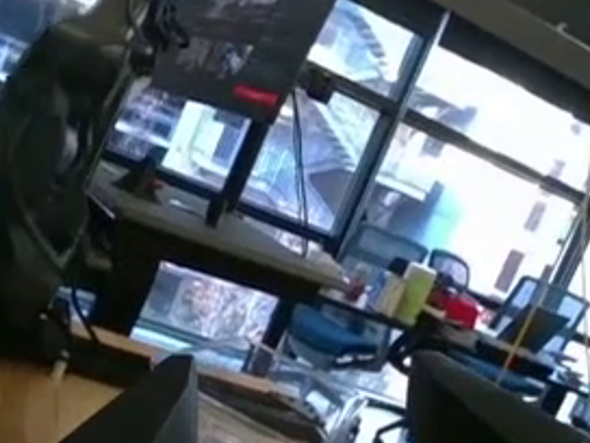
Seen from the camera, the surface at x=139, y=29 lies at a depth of sixty-five centimetres.
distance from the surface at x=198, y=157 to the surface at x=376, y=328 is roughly one hundred seventeen centimetres
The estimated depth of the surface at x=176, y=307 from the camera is three hundred fourteen centimetres.
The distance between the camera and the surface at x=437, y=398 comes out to nine centimetres.
